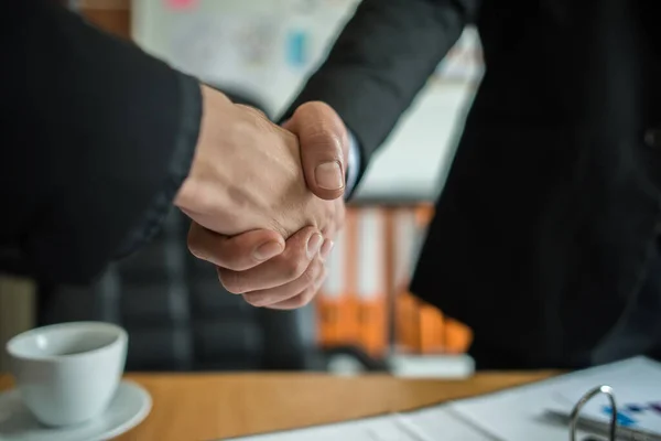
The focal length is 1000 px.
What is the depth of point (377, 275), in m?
1.996
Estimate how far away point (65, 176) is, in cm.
70.7
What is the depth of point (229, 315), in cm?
143.6
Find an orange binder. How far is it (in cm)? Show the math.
Position in the image: (403, 278)
Endpoints: (404, 207), (407, 352)
Size in the image = √((407 − 404)² + (352 − 207)²) = 145 px
True size ≈ 29.1 cm
Depth = focal length × true size / size in the image = 1000 × 29.1 / 145 = 200.7 cm
